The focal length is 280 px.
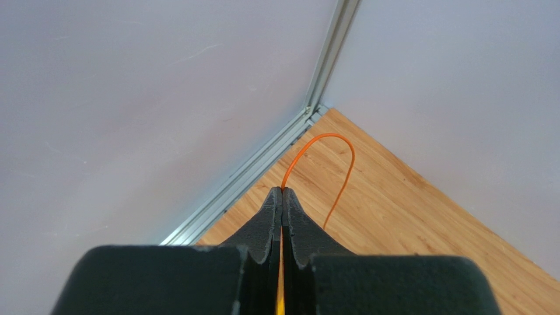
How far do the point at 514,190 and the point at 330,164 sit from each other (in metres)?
0.350

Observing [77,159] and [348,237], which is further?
[348,237]

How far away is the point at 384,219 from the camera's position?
612mm

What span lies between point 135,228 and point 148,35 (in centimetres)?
32.2

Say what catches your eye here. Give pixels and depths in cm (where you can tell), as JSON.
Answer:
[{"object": "orange cable", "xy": [353, 159]}, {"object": "wooden table", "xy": [407, 217], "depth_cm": 62.1}]

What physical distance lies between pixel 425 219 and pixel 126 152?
0.597 metres

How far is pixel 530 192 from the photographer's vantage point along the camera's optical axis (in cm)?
50.4

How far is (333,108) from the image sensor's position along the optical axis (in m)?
0.716

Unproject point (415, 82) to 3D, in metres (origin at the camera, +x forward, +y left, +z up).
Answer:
(0.511, -0.239, 0.141)

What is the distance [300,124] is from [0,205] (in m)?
0.561

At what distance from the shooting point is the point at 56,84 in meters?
0.202

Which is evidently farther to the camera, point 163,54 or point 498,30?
point 498,30

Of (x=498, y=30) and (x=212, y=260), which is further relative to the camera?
(x=498, y=30)

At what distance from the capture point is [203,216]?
58.4 cm

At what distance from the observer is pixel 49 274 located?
0.345 metres

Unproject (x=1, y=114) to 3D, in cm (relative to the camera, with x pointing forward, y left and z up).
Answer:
(18.8, 18.9, 3.0)

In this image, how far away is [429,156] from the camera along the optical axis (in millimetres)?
609

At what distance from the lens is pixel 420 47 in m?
0.462
